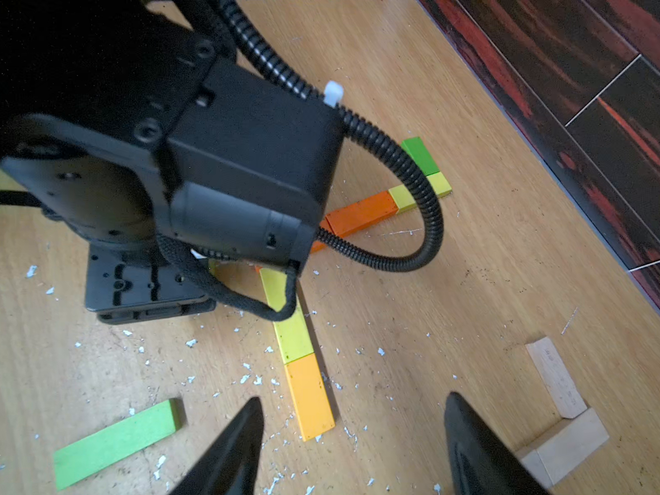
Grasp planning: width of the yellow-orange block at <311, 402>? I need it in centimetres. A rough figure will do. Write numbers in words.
three centimetres
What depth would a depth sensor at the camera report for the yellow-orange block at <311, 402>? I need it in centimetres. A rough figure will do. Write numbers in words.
twenty-five centimetres
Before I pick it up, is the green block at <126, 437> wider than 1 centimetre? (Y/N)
Y
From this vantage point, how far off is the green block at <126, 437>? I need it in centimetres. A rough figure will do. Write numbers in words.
twenty-one centimetres
